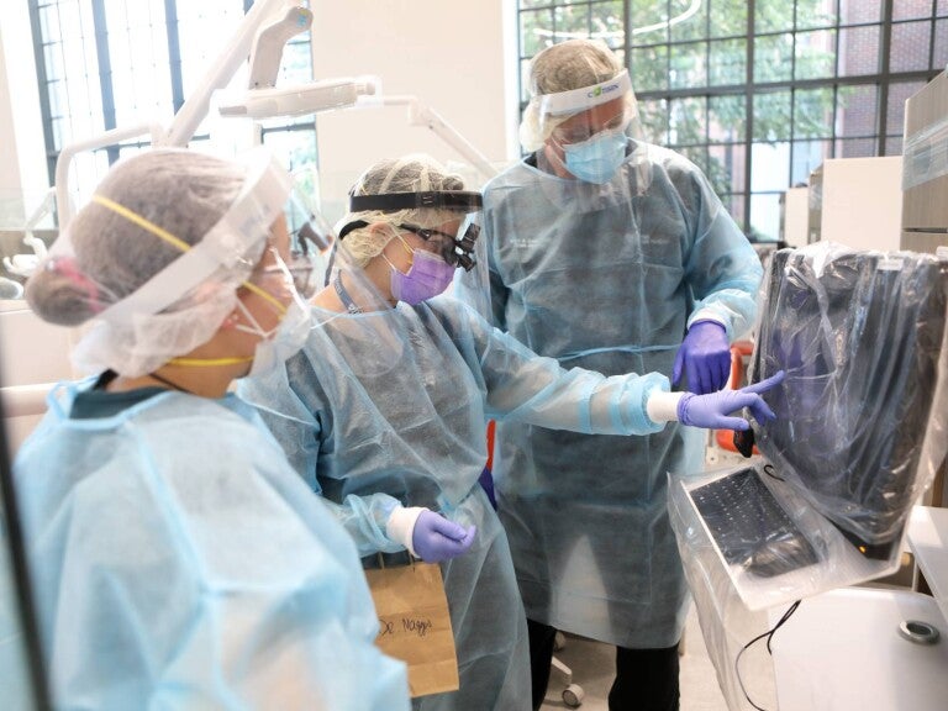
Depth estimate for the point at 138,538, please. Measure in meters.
1.1 meters
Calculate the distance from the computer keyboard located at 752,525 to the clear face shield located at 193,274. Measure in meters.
0.9 meters
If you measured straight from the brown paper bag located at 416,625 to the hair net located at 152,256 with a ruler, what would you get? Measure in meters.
0.7 meters
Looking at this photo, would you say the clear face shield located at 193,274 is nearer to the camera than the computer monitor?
yep
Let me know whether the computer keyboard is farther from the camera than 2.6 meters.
nope
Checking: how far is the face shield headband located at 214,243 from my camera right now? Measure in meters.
1.2 meters
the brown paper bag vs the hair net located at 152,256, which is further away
the brown paper bag
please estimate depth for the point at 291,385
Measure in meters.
1.6 meters
